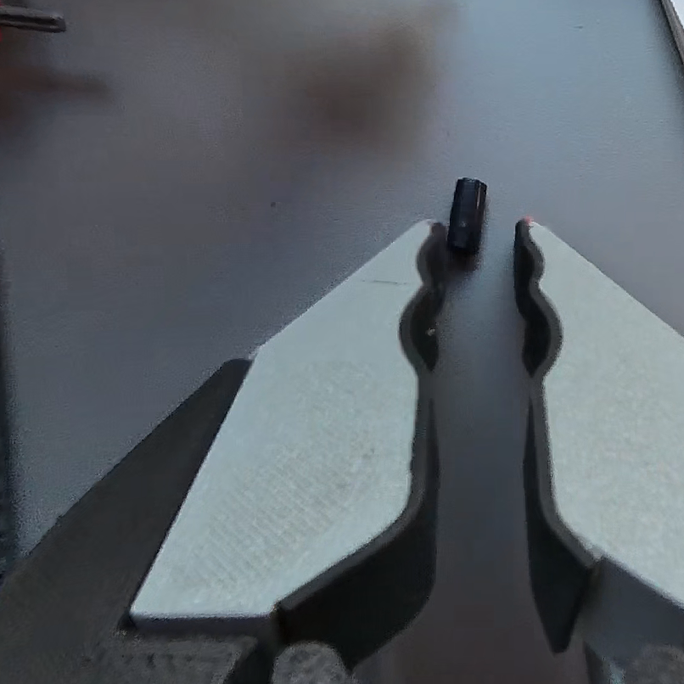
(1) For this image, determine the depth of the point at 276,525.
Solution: From the lens, the point at 276,525 is about 7.7 cm away.
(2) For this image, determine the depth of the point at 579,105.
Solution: From the lens, the point at 579,105 is about 14.9 cm away.
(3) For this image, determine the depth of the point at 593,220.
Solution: From the lens, the point at 593,220 is about 14.5 cm away.
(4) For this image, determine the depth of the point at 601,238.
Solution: From the lens, the point at 601,238 is about 14.4 cm away.
